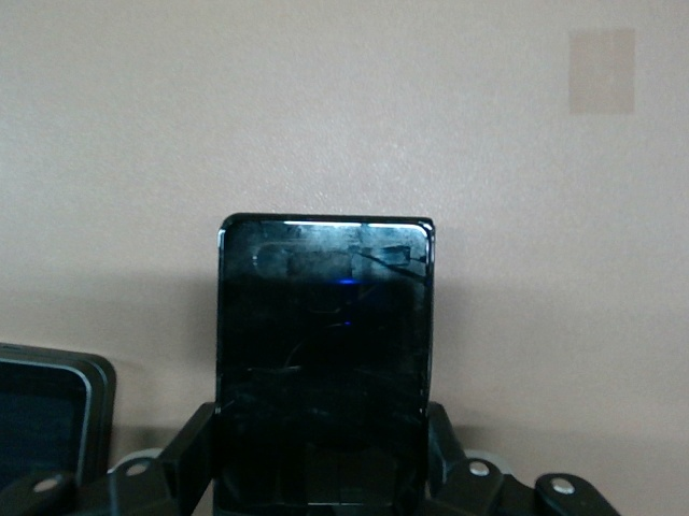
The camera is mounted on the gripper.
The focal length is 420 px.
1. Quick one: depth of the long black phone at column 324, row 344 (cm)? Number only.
13.0
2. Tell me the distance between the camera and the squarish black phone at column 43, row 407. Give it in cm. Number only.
13.4
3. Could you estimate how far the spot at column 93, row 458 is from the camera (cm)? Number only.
13.9
